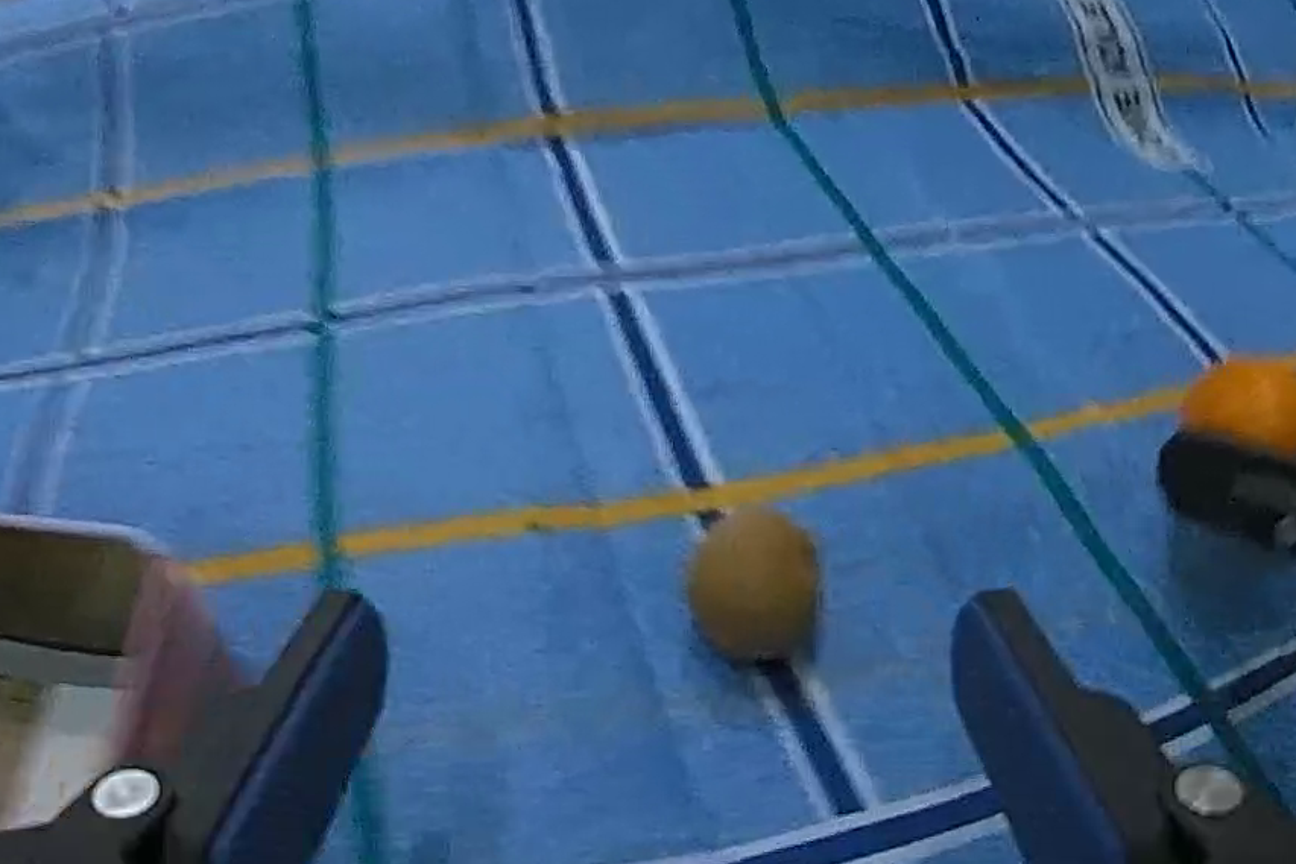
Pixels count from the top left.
If this photo were flipped top to bottom, would the small yellow-brown fruit seen at (x=754, y=568) appear to the right or left of the orange seen at (x=1261, y=403)?
left
If the photo is cropped starting at the lower edge, would the small yellow-brown fruit seen at (x=754, y=568) be removed before the orange seen at (x=1261, y=403)?
yes
Which way would a fan aimed from the orange seen at (x=1261, y=403) at the small yellow-brown fruit seen at (x=754, y=568) push the air, right or left as seen by the camera?
left
